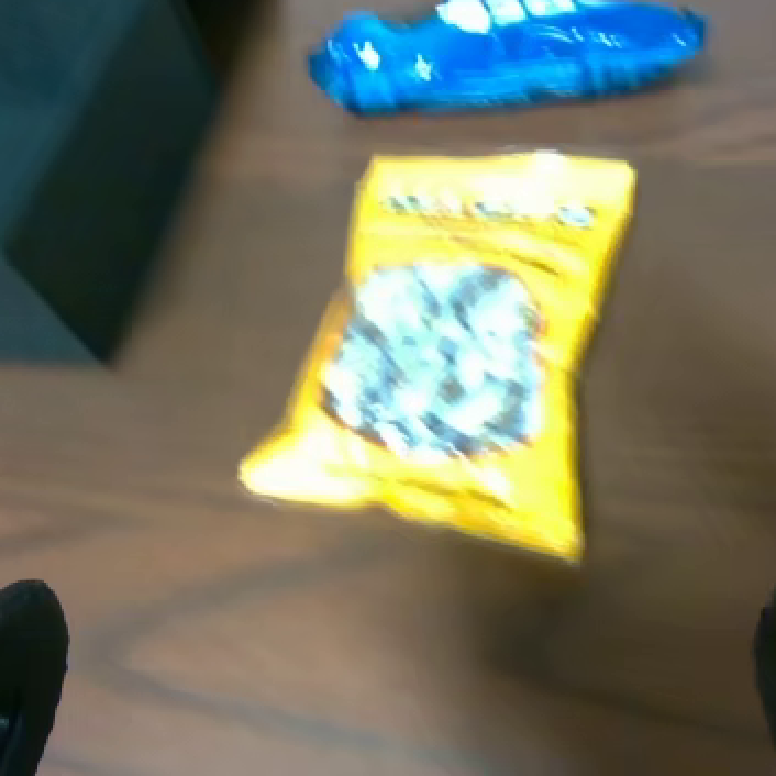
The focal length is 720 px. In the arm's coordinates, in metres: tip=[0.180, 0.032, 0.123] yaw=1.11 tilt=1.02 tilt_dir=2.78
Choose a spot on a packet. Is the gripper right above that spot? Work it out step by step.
Packet: pixel (425, 431)
Spot straight below the gripper: (478, 750)
Error right in the image ≈ -0.011 m
Error up in the image ≈ 0.093 m
Image right, in the arm's axes = (cos(yaw), sin(yaw)) = (cos(1.11), sin(1.11)) = (0.445, 0.896)
Image up, in the arm's axes = (-sin(yaw), cos(yaw)) = (-0.896, 0.445)
Move = error right × image right + error up × image up = -0.011 × (0.445, 0.896) + 0.093 × (-0.896, 0.445) = (-0.088, 0.032) m
Goal = tip + move = (0.180, 0.032) + (-0.088, 0.032) = (0.092, 0.064) m
Length of the move = √((-0.088)² + 0.032²) = 0.094 m
Lined up (within 0.02 m)? 0.094 ≥ 0.02, so no
